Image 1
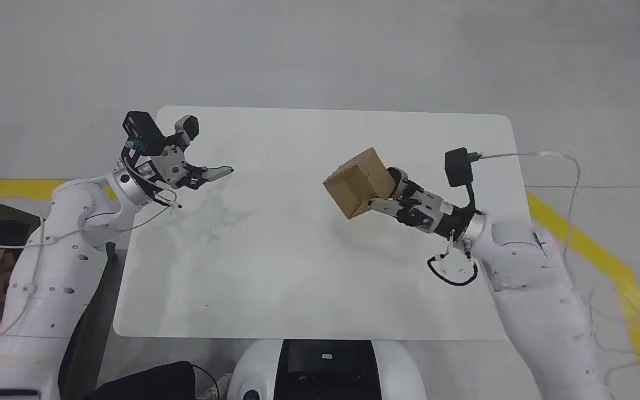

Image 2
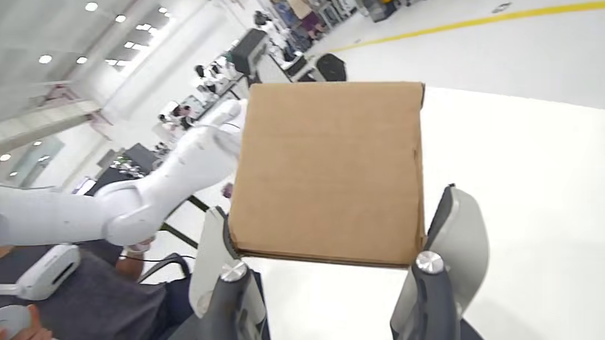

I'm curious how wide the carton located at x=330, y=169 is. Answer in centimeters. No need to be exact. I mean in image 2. About 8 centimeters.
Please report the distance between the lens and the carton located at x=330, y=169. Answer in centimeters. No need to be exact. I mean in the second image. About 11 centimeters.
